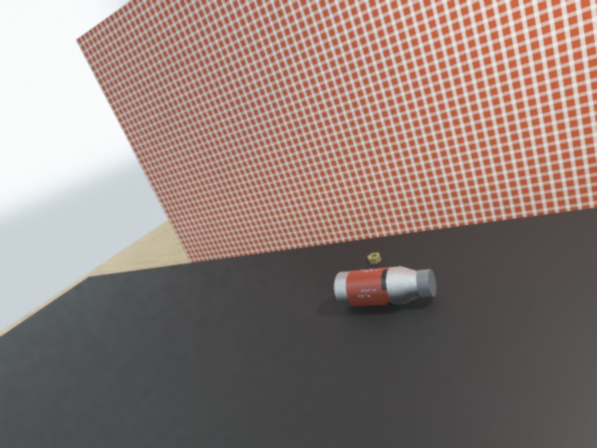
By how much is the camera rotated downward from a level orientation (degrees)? 19
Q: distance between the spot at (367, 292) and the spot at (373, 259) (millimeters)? 118
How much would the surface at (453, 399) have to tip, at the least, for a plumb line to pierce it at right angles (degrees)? 0
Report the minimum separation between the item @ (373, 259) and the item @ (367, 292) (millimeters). 71
